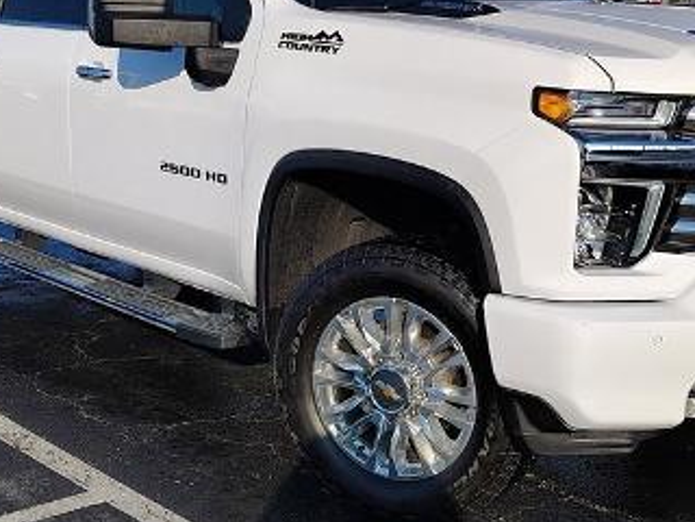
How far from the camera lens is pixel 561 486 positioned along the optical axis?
14.4 ft

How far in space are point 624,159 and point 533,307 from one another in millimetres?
467

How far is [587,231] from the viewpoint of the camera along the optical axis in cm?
340

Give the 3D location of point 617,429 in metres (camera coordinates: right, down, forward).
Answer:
(0.73, 0.45, 3.42)

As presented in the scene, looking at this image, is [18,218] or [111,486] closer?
[111,486]

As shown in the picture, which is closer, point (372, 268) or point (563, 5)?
point (372, 268)

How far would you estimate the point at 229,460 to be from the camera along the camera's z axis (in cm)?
462

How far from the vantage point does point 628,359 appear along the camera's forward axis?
331cm

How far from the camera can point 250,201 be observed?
14.1 ft

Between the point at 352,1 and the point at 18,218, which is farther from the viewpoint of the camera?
the point at 18,218

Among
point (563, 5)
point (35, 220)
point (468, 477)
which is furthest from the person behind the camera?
point (35, 220)

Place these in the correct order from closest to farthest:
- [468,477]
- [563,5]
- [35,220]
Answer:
[468,477] < [563,5] < [35,220]

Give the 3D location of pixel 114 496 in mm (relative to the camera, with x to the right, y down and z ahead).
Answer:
(-780, 785, 4297)

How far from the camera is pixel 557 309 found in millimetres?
3368

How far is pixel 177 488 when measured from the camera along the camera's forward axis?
4365mm

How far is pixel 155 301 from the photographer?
16.1ft

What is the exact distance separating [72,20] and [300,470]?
7.31 ft

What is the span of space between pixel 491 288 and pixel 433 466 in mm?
708

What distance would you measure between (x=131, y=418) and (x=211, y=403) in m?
0.36

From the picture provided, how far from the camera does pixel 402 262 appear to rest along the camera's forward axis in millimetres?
3815

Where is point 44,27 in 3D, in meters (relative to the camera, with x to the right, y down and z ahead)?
(-1.32, -1.02, 5.49)

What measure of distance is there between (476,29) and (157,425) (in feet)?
7.05

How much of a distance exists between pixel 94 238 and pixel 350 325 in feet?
5.48
